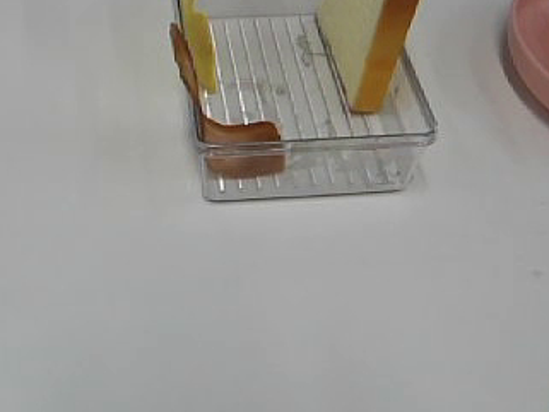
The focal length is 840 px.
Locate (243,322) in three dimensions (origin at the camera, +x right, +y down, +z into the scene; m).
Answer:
(-0.016, 0.059, 0.428)

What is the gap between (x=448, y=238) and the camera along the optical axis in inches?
18.95

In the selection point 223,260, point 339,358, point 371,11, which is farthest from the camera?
point 371,11

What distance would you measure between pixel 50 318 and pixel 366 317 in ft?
0.529

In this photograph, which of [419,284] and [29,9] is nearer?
[419,284]

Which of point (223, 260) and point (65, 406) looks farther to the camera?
point (223, 260)

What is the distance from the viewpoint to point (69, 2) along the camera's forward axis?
23.36 inches

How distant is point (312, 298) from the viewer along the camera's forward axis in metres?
0.442

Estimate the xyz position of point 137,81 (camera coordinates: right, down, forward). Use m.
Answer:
(-0.089, -0.081, 0.545)

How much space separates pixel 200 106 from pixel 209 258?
8.9 centimetres

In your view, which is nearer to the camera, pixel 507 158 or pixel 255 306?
pixel 255 306

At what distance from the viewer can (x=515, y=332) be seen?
0.442m

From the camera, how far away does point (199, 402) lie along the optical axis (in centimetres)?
39.3

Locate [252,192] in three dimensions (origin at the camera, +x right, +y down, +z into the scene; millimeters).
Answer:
(-13, -8, 484)

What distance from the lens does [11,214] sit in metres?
0.459

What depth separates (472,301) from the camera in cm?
45.2

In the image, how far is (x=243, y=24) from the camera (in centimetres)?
59.7

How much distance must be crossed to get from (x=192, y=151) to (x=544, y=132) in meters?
0.222

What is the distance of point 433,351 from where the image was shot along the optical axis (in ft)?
1.405

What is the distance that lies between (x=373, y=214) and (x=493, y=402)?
126 mm

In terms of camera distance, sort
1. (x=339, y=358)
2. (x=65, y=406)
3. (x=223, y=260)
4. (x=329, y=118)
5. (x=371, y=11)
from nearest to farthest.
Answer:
(x=65, y=406) < (x=339, y=358) < (x=223, y=260) < (x=371, y=11) < (x=329, y=118)

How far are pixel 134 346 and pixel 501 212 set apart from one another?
22.7 centimetres

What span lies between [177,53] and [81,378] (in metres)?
0.218
